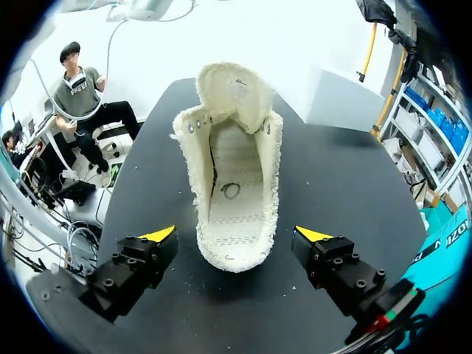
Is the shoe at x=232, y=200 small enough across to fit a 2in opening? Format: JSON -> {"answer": false}
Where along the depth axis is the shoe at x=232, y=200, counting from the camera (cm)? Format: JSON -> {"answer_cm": 18.2}
